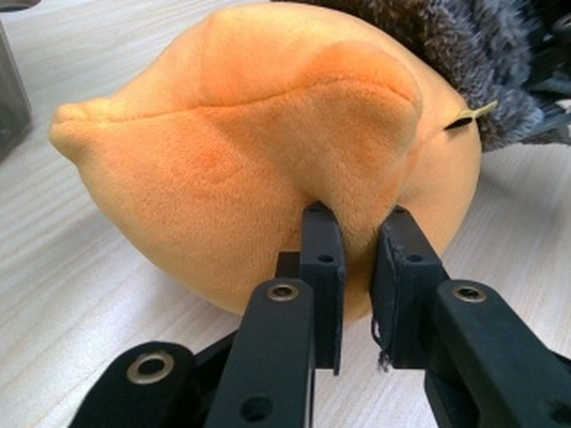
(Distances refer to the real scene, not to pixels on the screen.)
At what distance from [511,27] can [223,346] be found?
14.6cm

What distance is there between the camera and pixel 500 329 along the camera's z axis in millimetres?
58

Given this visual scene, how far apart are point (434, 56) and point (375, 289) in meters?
0.10

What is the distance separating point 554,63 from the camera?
5.33 inches

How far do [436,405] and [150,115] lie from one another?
3.99 inches

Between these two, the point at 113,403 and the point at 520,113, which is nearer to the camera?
the point at 113,403

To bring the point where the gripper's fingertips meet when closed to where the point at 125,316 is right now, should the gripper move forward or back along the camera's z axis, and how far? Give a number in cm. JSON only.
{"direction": "forward", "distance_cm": 5.2}

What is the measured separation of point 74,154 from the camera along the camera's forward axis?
0.384 ft

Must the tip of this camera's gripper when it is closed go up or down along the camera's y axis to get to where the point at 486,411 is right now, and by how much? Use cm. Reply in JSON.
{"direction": "down", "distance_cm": 1.9}

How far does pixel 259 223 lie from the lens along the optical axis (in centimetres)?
10.9

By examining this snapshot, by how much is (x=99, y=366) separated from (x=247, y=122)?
113 millimetres

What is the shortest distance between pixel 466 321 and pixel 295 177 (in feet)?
0.19

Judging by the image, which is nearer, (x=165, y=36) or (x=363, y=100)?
(x=363, y=100)

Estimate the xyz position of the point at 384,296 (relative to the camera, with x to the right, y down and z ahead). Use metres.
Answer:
(0.022, 0.018, 0.084)

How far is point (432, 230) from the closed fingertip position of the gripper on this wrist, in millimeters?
33

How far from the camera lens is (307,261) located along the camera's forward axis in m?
0.08

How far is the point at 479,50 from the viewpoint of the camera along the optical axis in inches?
5.43

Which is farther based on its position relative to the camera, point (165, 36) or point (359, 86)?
point (165, 36)

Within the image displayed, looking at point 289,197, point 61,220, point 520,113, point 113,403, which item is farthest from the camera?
point 61,220

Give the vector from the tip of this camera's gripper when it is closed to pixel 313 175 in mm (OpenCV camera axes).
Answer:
(-12, -17, -14)

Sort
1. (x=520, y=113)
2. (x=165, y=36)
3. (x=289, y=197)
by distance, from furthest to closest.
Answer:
1. (x=165, y=36)
2. (x=520, y=113)
3. (x=289, y=197)

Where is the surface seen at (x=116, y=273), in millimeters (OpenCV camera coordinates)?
(-73, 26, 176)

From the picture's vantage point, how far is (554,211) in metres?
0.22

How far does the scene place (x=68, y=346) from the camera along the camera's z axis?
0.15 meters

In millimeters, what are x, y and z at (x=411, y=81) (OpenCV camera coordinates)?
(29, -30, 86)

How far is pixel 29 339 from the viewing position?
0.16 meters

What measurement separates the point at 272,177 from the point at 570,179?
0.786 feet
